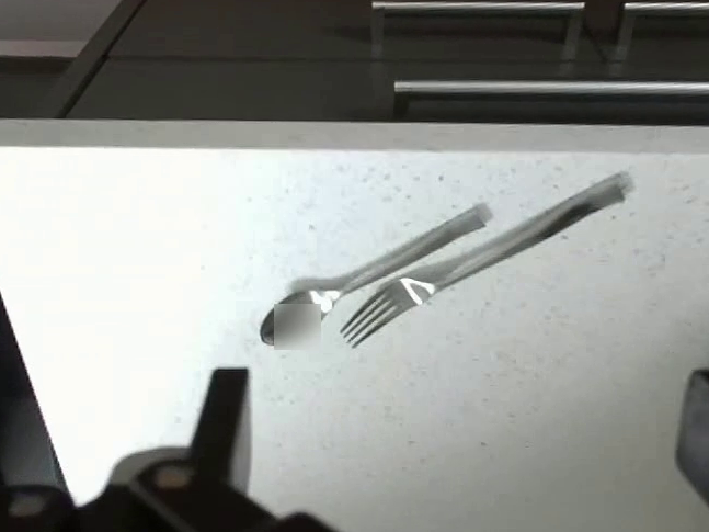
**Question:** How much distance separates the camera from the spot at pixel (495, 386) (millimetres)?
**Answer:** 530

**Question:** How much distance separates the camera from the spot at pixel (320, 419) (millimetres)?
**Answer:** 559

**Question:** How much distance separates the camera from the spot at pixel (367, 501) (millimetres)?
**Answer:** 603

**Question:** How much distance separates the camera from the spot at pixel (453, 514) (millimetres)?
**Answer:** 605

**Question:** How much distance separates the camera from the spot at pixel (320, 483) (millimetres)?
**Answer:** 596

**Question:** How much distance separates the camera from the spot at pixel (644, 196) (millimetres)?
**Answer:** 442

